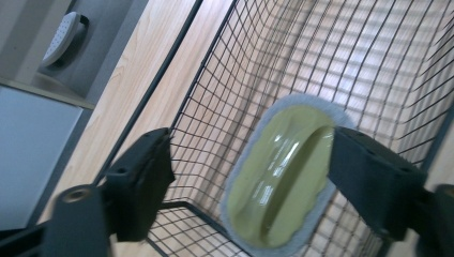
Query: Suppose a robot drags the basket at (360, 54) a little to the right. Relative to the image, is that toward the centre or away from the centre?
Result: away from the centre
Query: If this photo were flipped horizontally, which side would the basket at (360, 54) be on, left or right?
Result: left
